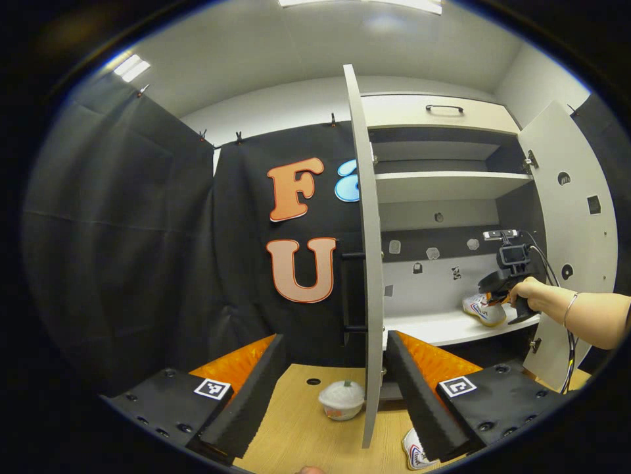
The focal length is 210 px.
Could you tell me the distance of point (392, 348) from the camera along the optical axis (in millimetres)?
123

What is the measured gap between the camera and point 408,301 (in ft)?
2.017

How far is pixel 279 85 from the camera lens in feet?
5.327

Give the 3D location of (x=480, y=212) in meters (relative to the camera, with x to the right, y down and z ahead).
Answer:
(0.576, -0.102, 0.566)

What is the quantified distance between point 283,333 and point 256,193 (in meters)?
0.699

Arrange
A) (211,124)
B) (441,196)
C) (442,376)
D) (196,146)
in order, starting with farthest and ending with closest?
(211,124), (196,146), (441,196), (442,376)

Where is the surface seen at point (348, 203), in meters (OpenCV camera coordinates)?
(0.125, -0.146, 0.779)

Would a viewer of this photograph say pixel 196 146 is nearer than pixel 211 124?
Yes

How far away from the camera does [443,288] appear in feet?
1.935

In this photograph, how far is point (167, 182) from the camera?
0.650 m

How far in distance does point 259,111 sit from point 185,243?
1.658m

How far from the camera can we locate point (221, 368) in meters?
0.086

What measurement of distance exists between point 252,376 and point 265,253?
0.791 meters

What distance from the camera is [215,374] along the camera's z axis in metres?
0.079

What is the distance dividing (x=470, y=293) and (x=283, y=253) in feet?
2.408

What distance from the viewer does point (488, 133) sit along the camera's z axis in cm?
36.3

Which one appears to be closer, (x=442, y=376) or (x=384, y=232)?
(x=442, y=376)

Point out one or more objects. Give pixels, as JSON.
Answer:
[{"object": "desk", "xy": [300, 428]}]
